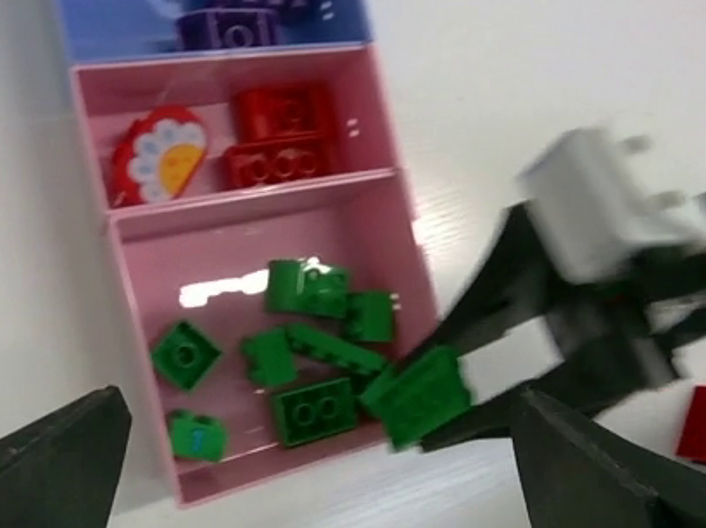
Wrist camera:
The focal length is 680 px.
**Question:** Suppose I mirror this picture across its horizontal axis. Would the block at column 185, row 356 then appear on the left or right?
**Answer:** left

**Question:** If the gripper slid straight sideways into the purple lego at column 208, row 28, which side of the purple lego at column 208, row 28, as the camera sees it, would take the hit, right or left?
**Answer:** right

